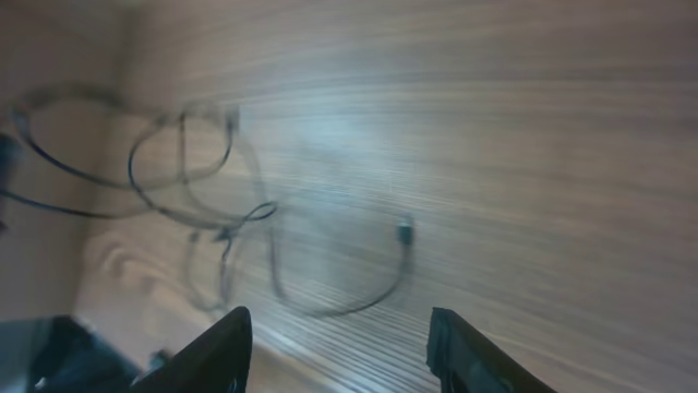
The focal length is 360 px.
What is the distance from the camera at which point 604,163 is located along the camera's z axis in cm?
33.1

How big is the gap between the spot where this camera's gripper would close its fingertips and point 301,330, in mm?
436

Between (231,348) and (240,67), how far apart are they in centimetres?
63.6

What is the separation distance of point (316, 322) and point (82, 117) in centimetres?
79.6

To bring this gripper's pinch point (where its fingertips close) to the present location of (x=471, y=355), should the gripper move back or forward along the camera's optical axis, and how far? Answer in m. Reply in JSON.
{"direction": "back", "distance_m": 0.026}

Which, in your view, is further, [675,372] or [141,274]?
[141,274]

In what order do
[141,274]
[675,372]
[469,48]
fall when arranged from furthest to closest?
1. [141,274]
2. [469,48]
3. [675,372]

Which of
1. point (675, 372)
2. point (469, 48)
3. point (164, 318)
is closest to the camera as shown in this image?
point (675, 372)

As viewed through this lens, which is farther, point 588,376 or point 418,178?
point 418,178

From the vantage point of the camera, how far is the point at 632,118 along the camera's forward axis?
32.4 cm

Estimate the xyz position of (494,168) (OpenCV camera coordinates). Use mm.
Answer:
(162, -29, 383)

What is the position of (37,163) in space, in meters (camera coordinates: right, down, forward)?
(-0.700, -0.073, 0.796)

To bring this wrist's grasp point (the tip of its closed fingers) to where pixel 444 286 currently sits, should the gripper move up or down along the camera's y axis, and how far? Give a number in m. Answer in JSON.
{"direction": "down", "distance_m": 0.068}

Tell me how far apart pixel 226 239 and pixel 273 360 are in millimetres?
211

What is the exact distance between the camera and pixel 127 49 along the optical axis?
88.2cm

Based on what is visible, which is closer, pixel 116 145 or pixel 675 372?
pixel 675 372

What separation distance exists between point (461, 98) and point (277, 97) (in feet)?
0.978

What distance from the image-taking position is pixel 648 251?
12.10 inches

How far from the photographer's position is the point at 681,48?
1.021 feet

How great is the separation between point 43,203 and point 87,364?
1594 mm

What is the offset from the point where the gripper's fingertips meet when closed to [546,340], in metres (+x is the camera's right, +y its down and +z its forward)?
(0.196, 0.105, 0.245)

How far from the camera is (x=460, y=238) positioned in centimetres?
39.4

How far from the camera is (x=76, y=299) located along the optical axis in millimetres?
877

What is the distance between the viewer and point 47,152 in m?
0.809

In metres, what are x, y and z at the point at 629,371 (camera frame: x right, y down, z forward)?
(0.248, 0.153, 0.305)

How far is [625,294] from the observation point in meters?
0.312
